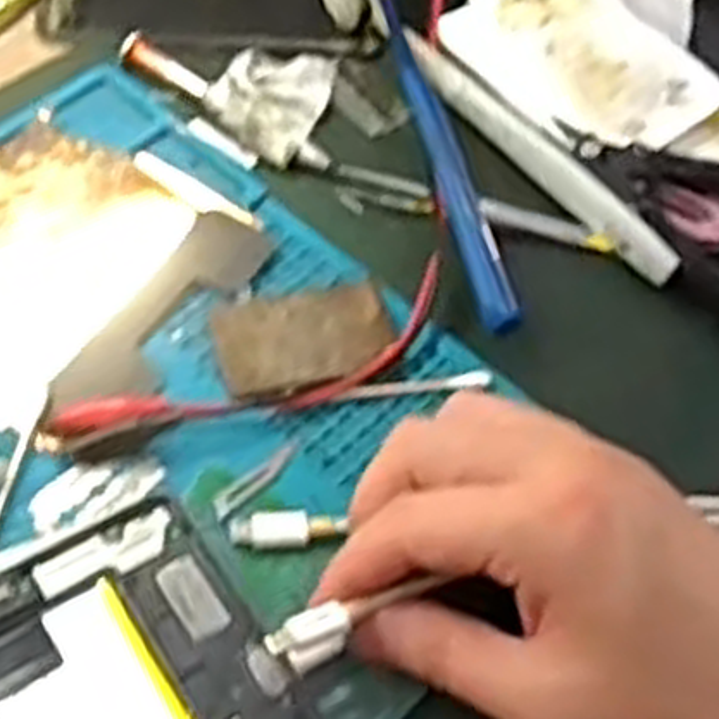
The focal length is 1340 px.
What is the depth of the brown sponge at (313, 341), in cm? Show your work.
Opposite edges: (215, 358), (394, 325)
Real size parallel to the image plane ≈ 6.1 cm
Apparent size = √((394 − 215)² + (358 − 325)²) = 182 px
Distance = focal length × real size ÷ apparent size = 1340 × 6.1 ÷ 182 = 44.9 cm
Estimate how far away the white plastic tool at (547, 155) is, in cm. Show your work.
Opposite edges: (403, 30), (678, 269)
Real size parallel to the image plane ≈ 13.6 cm
Apparent size = √((678 − 403)² + (269 − 30)²) = 364 px
Distance = focal length × real size ÷ apparent size = 1340 × 13.6 ÷ 364 = 50.1 cm
